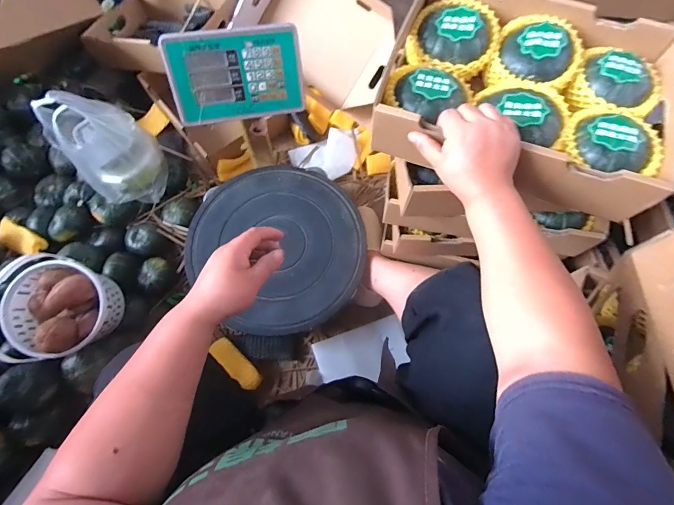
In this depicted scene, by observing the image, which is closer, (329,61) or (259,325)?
(259,325)

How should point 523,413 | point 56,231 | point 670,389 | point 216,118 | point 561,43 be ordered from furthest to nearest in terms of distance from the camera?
point 56,231 > point 216,118 > point 561,43 > point 670,389 > point 523,413

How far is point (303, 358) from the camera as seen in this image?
2.678 feet

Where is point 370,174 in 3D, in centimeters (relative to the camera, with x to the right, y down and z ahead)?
(9.0, -21.1, 96.6)

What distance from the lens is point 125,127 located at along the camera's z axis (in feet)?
2.453

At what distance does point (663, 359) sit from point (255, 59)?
0.723 meters

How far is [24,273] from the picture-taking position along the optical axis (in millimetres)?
674

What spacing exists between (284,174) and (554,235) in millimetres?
563

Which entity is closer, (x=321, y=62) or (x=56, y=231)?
(x=56, y=231)

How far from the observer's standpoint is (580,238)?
1.811 feet

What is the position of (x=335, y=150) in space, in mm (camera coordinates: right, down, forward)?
(-4, -274, 955)

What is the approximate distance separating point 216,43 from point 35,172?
0.651m

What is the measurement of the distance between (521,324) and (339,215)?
0.525 metres

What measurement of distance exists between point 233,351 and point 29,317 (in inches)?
15.69

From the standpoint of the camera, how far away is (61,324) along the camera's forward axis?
2.109 feet

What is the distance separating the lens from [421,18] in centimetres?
52.1

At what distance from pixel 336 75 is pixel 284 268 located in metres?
0.611

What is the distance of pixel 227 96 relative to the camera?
0.679m

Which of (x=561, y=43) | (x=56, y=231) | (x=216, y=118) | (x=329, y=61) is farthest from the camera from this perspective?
(x=329, y=61)

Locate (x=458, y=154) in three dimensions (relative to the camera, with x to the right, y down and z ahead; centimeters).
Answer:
(13.1, -10.5, 38.4)

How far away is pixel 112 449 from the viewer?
0.998ft

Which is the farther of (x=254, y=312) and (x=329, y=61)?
(x=329, y=61)

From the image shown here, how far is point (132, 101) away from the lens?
1062 mm
